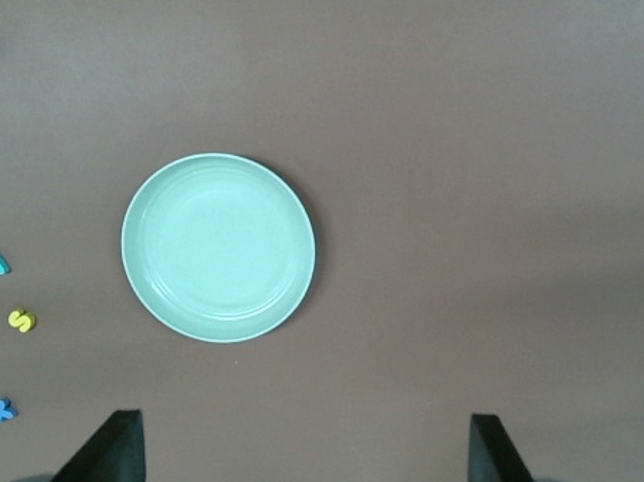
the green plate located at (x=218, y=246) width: 199 millimetres.
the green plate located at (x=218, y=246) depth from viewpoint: 582 millimetres.
